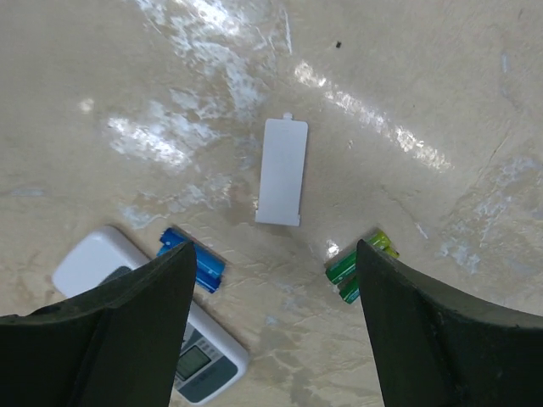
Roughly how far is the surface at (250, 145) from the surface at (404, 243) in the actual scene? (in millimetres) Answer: Approximately 110 mm.
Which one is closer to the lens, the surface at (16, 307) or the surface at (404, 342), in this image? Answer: The surface at (404, 342), it seems.
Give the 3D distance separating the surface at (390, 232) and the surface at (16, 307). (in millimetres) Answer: Straight line: 259 mm.
